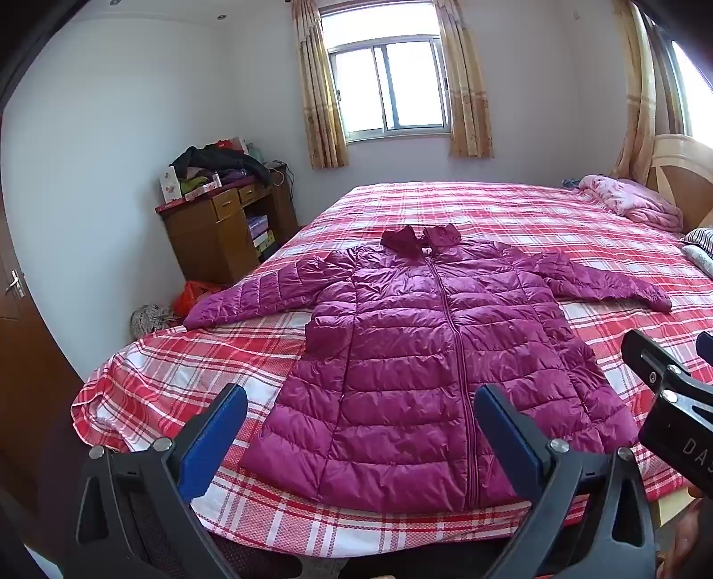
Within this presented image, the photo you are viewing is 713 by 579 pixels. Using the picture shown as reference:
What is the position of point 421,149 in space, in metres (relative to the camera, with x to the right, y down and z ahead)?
(0.532, -1.343, 2.027)

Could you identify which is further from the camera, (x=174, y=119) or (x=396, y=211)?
(x=174, y=119)

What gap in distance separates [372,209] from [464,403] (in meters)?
0.93

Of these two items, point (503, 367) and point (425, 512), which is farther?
point (503, 367)

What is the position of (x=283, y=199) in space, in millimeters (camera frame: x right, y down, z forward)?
(-709, -987, 2330)

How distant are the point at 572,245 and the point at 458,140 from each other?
1.75m

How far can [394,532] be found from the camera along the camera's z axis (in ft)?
0.60

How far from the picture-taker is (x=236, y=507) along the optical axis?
7.76 inches

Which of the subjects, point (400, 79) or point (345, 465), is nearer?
point (345, 465)

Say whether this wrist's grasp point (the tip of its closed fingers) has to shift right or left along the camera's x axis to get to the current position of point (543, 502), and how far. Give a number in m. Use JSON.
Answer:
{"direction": "right", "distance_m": 0.046}

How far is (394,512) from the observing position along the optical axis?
19.9 cm

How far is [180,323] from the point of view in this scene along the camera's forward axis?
1.61 metres

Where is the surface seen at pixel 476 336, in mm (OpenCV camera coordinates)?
(148, 39, 323)

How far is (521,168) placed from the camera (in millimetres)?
1837

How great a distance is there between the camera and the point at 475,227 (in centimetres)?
73.1

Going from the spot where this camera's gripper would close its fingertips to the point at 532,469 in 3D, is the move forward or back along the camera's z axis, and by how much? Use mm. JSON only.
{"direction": "back", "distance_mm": 72}

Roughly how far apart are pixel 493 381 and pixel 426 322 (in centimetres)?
12.5

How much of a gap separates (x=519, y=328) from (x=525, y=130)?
2334 millimetres

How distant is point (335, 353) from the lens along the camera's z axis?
1.144ft

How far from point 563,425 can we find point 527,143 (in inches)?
96.54

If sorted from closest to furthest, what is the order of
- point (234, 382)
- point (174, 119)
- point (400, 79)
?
point (234, 382) < point (174, 119) < point (400, 79)

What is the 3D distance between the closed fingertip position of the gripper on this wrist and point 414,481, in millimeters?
159

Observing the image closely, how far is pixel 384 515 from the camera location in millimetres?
200

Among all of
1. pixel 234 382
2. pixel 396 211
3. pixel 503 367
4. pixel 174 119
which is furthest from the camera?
pixel 174 119

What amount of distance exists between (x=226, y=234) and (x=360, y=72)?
1.85 m

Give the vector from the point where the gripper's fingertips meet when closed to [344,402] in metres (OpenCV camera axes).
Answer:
(-0.017, 0.076, 0.166)

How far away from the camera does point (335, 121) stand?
1.99 metres
